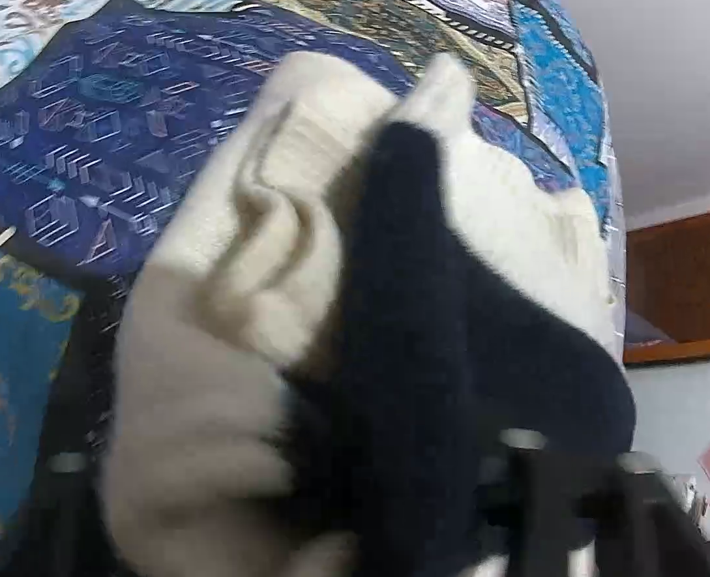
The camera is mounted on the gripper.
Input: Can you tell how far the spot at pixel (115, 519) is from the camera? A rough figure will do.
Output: About 7 cm.
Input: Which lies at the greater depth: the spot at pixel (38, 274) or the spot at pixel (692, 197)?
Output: I think the spot at pixel (692, 197).
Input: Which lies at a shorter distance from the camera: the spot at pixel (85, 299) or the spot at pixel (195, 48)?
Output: It's the spot at pixel (85, 299).
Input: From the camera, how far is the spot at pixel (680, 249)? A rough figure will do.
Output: Estimated at 165 cm.
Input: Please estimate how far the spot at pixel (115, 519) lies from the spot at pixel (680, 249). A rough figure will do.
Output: Roughly 243 cm in a straight line.
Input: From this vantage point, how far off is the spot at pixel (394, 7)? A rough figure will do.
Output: It's roughly 29 cm from the lens.
